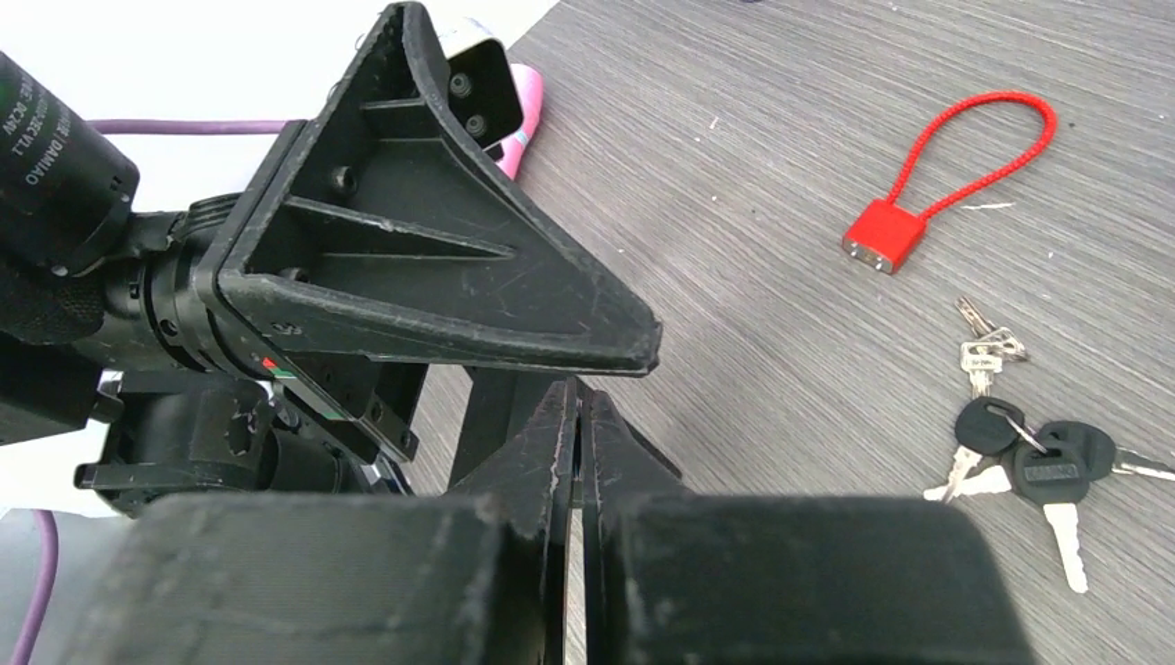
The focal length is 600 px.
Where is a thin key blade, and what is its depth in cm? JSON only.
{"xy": [1059, 511], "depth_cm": 26.0}
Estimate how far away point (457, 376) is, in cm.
43.2
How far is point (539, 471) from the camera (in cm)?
9.1
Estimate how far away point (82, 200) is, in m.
0.158
